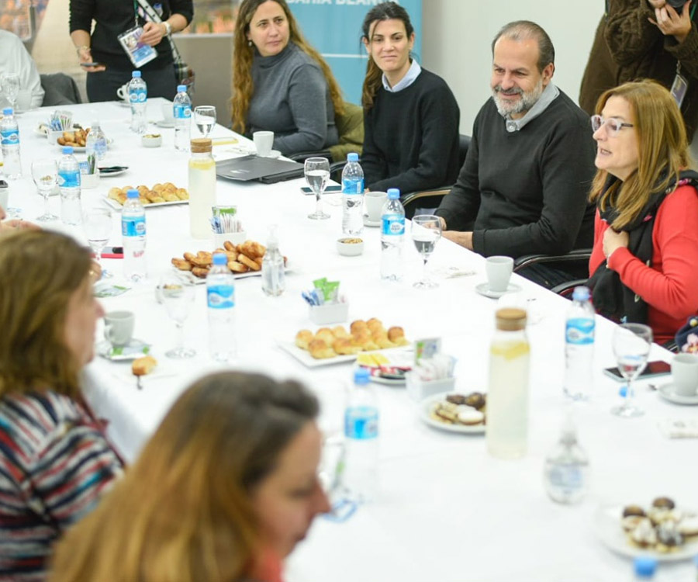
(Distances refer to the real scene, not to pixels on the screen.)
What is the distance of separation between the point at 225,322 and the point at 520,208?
1.66 meters

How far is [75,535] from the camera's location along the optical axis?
3.38 ft

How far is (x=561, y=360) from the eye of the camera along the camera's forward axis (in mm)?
2152

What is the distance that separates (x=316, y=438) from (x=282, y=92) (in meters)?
3.91

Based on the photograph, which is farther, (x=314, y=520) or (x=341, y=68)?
(x=341, y=68)

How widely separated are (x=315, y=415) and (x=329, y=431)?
72 centimetres

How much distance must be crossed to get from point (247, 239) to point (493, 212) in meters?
1.01

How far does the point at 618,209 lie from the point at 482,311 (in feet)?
1.94

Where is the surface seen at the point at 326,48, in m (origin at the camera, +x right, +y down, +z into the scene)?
(-0.14, -1.44, 6.25)

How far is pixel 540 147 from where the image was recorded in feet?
11.1

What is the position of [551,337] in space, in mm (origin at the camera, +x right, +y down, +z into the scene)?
(438, 100, 2289)

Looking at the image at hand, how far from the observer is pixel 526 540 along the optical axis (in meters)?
1.47

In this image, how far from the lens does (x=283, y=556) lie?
108 centimetres

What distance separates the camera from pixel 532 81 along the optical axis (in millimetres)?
3402

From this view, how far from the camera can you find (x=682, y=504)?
1574mm

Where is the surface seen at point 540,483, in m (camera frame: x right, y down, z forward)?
(0.30, 0.30, 1.64)

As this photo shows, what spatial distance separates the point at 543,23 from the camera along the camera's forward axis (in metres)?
5.57

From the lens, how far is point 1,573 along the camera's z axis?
53.5 inches

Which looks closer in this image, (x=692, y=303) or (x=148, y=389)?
(x=148, y=389)

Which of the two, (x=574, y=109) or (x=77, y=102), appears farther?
(x=77, y=102)

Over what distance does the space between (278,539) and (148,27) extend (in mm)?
4808

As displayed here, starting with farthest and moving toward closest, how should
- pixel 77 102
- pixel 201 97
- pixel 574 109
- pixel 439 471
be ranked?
pixel 201 97 > pixel 77 102 > pixel 574 109 > pixel 439 471

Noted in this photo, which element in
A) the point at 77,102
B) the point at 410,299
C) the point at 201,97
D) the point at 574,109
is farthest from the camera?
the point at 201,97
